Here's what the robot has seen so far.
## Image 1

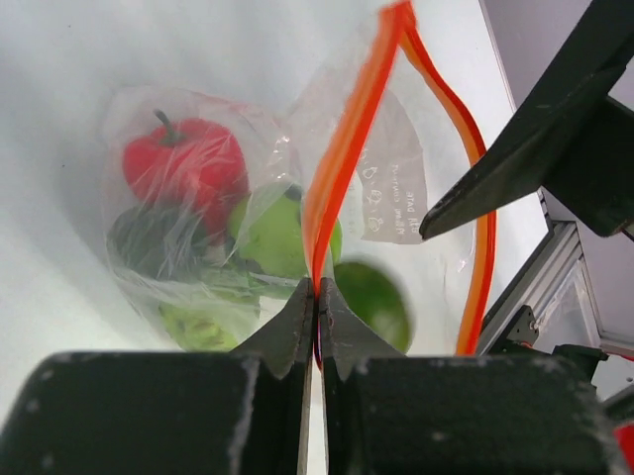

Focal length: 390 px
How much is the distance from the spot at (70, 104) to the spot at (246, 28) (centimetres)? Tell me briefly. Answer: Looks like 16.7 cm.
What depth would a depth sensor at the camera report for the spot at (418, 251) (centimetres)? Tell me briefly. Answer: Estimated at 49.7 cm.
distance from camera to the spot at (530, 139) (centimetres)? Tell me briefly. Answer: Approximately 17.1 cm.
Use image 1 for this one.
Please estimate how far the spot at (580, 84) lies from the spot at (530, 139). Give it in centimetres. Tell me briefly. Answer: ~2.8 cm
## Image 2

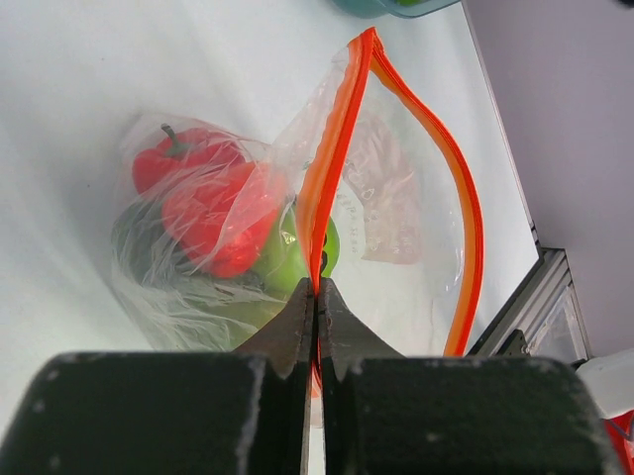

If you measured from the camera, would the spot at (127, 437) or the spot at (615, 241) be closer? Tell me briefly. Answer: The nearer one is the spot at (127, 437).
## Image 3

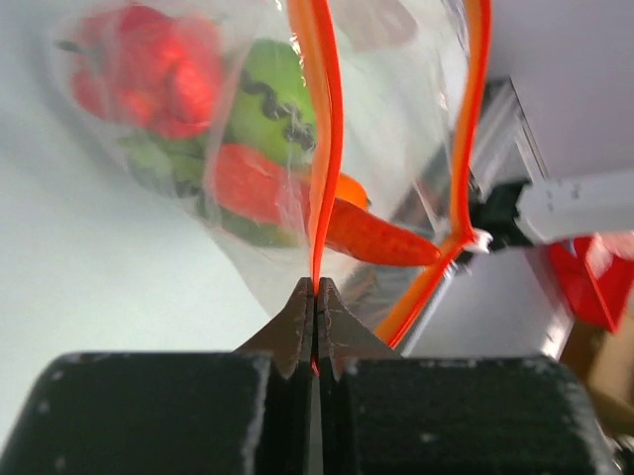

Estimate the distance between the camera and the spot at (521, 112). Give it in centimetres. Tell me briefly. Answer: The camera is 73.7 cm from the spot at (521, 112).
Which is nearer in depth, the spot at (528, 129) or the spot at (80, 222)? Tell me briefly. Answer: The closer one is the spot at (80, 222).
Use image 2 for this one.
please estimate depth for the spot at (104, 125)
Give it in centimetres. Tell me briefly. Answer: Somewhere near 29.4 cm.
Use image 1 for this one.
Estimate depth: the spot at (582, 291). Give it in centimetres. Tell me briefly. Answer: About 78.2 cm.
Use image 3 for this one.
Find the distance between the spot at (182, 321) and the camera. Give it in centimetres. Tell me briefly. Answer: The camera is 38.0 cm from the spot at (182, 321).
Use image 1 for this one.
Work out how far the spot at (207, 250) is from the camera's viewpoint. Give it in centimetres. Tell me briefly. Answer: Somewhere near 29.4 cm.
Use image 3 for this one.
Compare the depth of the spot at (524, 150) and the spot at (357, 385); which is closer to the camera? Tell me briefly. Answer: Pretty sure it's the spot at (357, 385).
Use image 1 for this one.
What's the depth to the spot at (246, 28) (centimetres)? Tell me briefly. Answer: That's 35.3 cm.
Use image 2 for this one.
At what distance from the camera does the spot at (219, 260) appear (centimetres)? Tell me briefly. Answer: Somewhere near 26.4 cm.
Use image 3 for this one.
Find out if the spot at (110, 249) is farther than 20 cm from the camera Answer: yes
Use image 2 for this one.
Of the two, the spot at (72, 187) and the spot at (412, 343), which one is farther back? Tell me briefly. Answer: The farther one is the spot at (412, 343).
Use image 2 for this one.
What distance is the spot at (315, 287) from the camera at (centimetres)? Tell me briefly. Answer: Estimated at 13.1 cm.
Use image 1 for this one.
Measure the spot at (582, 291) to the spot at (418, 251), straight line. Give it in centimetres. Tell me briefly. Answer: They're about 50.7 cm apart.
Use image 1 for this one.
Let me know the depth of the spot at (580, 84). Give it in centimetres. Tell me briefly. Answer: I'd estimate 16.2 cm.
